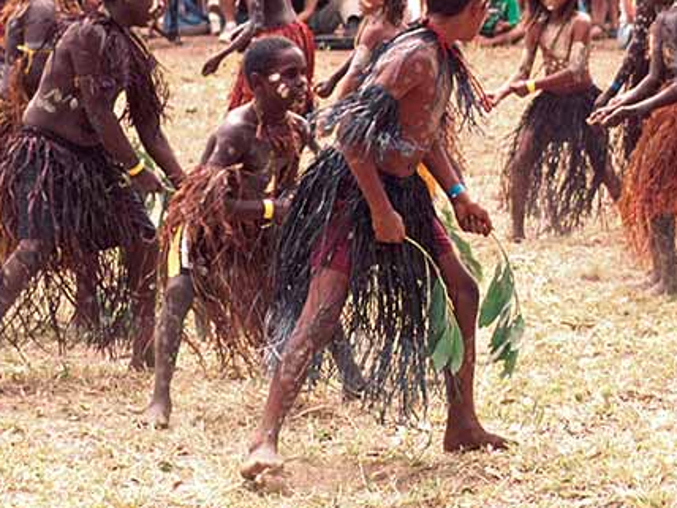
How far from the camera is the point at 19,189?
8520 mm

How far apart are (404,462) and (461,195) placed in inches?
37.0

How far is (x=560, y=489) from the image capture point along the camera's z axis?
7.22 m

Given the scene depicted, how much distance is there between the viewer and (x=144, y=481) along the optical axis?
7431 millimetres

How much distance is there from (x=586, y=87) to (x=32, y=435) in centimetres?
420

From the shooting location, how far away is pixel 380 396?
7491mm

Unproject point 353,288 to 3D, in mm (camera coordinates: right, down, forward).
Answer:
(47, 109, 7290)

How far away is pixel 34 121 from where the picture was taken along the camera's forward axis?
8.52m

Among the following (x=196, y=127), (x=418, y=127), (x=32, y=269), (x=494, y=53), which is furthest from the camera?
(x=494, y=53)

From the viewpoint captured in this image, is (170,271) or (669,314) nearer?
(170,271)

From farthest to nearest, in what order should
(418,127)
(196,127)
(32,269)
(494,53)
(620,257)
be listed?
1. (494,53)
2. (196,127)
3. (620,257)
4. (32,269)
5. (418,127)

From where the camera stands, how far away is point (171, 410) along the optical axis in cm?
832

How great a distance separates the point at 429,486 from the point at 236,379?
164cm

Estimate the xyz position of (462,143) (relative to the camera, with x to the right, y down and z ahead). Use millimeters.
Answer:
(779, -695, 14554)

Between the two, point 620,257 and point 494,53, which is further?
point 494,53

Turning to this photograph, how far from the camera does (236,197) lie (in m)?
7.87

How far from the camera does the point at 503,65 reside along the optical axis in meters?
17.7

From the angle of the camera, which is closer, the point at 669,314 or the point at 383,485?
the point at 383,485

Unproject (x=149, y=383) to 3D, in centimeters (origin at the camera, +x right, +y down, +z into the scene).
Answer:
(-70, 48, 872)

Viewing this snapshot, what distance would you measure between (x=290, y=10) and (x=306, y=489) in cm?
414

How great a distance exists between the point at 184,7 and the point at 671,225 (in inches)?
409

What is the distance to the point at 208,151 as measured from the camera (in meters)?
7.98

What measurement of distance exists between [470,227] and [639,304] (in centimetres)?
315
